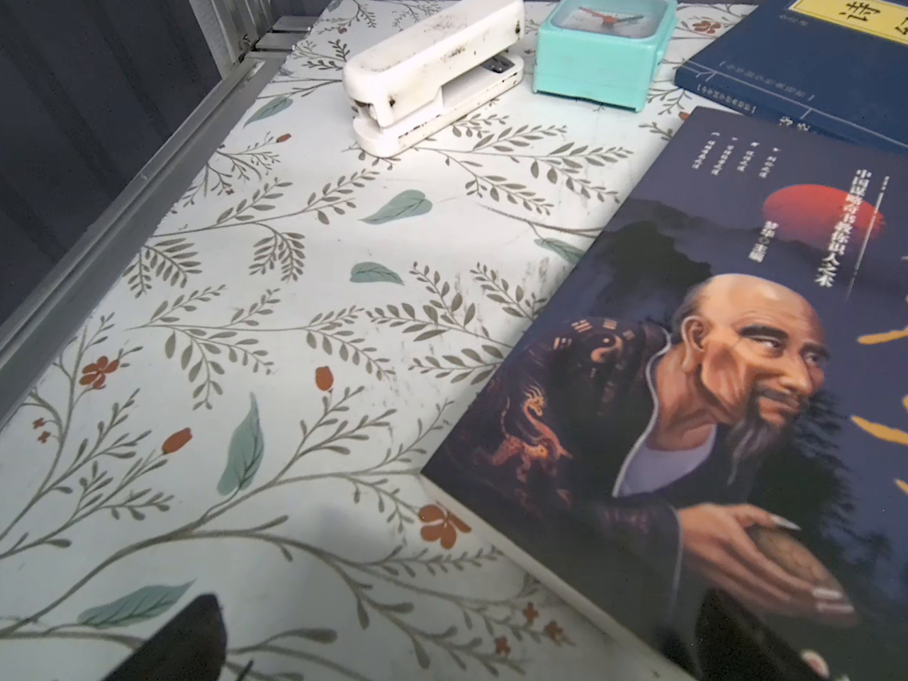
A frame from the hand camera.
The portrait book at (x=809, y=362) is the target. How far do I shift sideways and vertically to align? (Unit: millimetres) Right 105mm and up 19mm.
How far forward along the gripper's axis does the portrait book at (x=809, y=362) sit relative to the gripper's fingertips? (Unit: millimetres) 63mm.
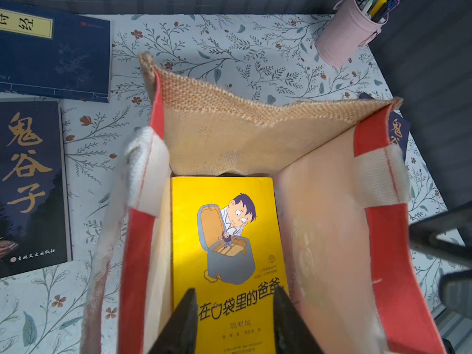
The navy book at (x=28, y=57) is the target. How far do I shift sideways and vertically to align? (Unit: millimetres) Left 298mm and up 99mm.
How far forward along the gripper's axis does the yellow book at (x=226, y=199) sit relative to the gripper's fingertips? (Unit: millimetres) 153mm.
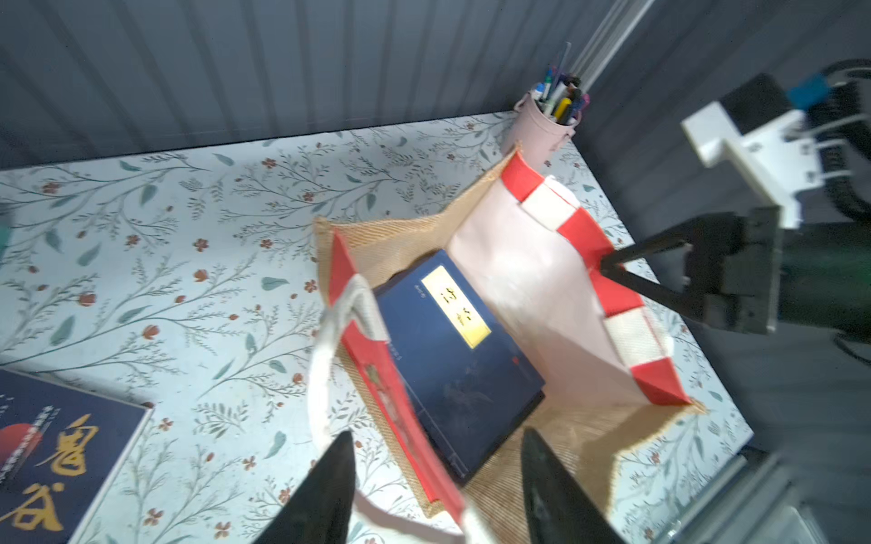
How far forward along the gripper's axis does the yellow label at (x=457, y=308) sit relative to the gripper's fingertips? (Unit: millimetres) 225mm.
